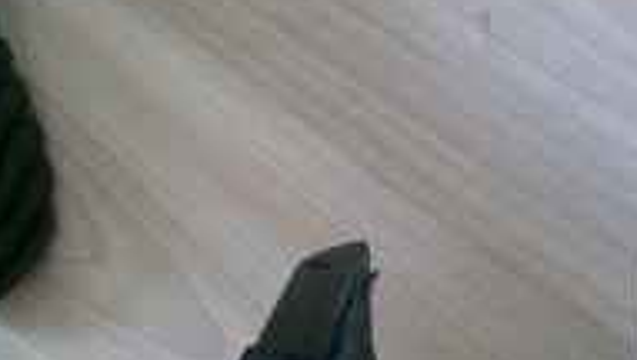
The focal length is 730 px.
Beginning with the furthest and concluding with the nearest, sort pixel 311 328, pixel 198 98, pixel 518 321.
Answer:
1. pixel 198 98
2. pixel 518 321
3. pixel 311 328

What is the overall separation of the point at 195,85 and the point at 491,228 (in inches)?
3.15

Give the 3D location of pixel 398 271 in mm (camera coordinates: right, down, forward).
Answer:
(19, 22, 170)

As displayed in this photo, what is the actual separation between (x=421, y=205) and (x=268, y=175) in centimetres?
3.7

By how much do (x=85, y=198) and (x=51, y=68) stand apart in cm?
3.4

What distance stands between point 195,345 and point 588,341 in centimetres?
9.2

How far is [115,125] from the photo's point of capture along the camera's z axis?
7.39 inches

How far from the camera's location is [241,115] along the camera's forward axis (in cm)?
18.4

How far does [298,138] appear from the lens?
18.0 centimetres

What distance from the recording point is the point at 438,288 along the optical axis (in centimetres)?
16.8

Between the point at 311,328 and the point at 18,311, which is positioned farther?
the point at 18,311

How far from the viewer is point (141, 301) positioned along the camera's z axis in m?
0.178

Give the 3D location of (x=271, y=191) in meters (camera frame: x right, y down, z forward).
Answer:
(-0.010, 0.003, 0.179)

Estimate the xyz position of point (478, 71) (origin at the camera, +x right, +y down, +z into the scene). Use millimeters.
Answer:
(39, -27, 177)

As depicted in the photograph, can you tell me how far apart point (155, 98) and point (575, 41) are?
104mm

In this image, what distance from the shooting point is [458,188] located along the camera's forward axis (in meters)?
0.172

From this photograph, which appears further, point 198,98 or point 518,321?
point 198,98

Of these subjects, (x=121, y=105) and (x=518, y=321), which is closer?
(x=518, y=321)

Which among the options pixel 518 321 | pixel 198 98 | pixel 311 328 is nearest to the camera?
pixel 311 328

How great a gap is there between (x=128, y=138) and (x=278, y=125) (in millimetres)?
36

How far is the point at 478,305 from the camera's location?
0.544 ft

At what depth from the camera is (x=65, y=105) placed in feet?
0.625

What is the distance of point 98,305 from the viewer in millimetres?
180
